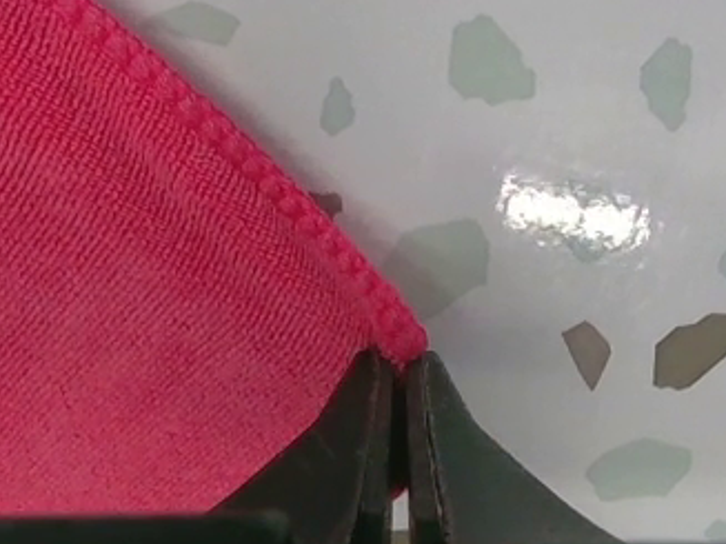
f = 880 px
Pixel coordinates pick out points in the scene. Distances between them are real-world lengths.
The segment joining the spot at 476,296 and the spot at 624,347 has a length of 0.029m.
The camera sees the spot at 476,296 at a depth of 0.146m.
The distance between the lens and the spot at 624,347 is 0.151m.
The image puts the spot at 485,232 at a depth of 0.141m.
